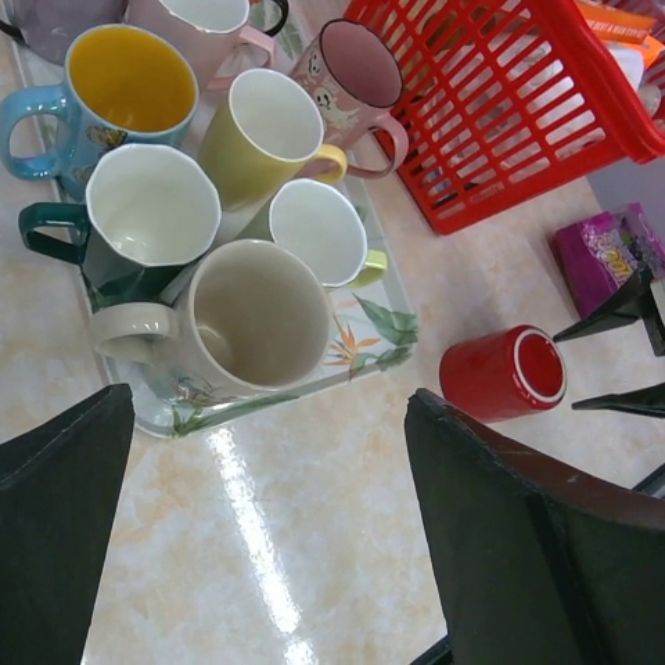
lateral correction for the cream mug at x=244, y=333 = Left
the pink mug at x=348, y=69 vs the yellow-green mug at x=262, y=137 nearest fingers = The yellow-green mug
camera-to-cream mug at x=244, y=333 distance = 40.6 centimetres
